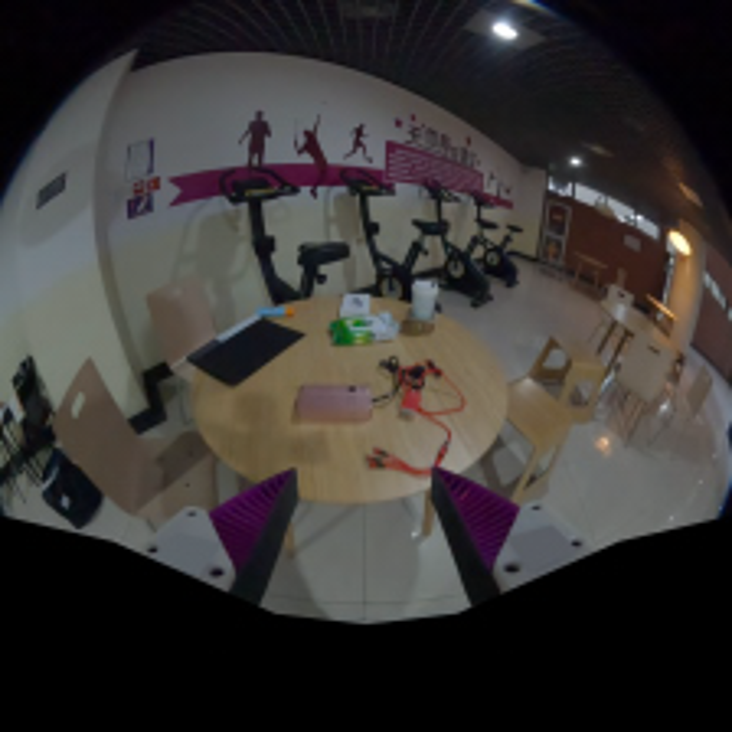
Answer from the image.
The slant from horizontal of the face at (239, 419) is 0°.
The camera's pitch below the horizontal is 36°.
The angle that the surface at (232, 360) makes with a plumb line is 86°.
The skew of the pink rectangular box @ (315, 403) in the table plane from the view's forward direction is 85°.
